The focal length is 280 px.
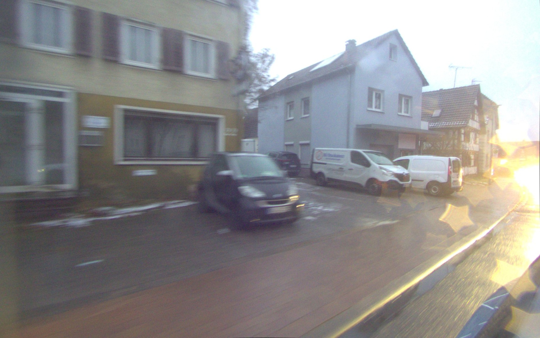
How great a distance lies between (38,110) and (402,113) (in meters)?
18.0

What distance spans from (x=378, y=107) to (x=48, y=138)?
15782 mm

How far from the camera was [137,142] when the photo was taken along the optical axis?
27.5 ft

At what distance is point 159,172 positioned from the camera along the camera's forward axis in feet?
27.8

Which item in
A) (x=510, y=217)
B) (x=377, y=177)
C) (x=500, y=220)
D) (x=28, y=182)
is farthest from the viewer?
(x=377, y=177)

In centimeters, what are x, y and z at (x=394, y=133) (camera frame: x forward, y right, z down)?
(1741, 800, -192)

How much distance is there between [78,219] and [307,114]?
1591 cm

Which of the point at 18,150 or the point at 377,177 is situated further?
the point at 377,177

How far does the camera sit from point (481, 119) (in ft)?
95.8

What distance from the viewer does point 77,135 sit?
7350mm

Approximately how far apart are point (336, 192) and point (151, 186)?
24.9 feet

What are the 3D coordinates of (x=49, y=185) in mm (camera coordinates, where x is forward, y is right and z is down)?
(6751, -5252, 451)

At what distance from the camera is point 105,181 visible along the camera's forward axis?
25.5ft

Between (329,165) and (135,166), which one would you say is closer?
(135,166)

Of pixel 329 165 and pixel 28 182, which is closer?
pixel 28 182

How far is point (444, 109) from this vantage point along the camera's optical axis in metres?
27.0

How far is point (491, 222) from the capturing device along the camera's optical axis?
7.32 m

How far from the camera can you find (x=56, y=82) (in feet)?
23.3

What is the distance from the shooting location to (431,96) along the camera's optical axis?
2943 cm

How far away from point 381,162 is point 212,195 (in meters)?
8.18

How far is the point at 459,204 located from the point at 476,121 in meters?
23.1

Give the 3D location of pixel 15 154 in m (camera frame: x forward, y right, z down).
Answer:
(7.90, -7.12, -0.31)

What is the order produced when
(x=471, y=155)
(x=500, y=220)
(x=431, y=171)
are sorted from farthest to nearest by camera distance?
1. (x=471, y=155)
2. (x=431, y=171)
3. (x=500, y=220)
